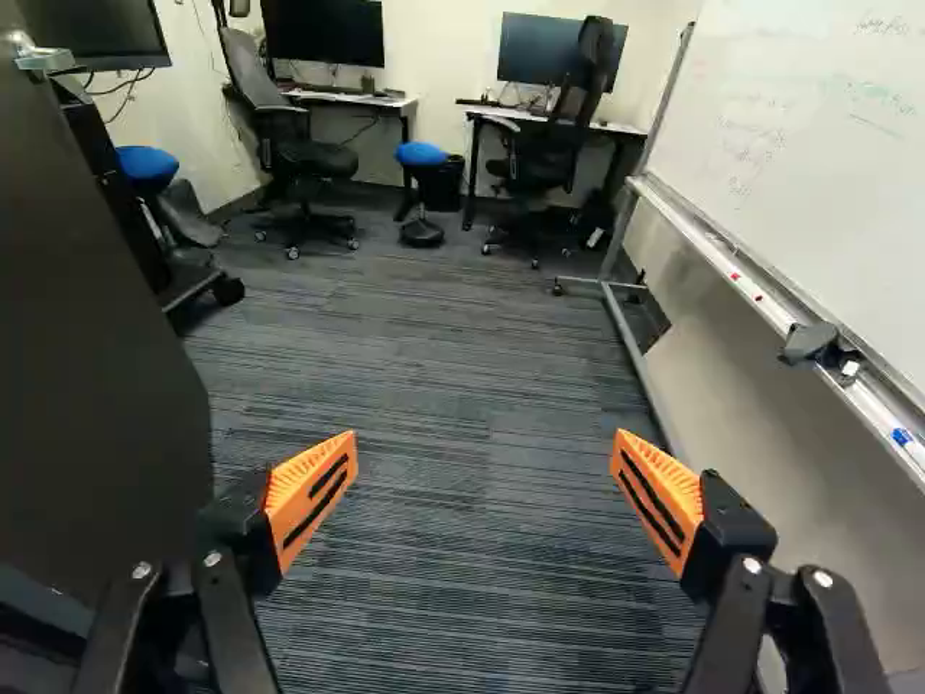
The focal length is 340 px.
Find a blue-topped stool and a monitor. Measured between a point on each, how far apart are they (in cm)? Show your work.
Blue-topped stool: pixel (435, 169), depth ≈ 221.3 cm
Monitor: pixel (307, 29), depth ≈ 227.3 cm
Offset across the image ≈ 132.8 cm
Depth offset = 227.3 − 221.3 = 6.0 cm
Total distance = √(offset across the image² + depth offset²) = √(132.8² + 6.0²) = 132.9 cm
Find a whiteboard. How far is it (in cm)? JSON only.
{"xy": [791, 136], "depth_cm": 82.3}
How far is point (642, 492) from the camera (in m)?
0.15
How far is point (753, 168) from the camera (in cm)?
94.2
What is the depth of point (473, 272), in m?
2.20
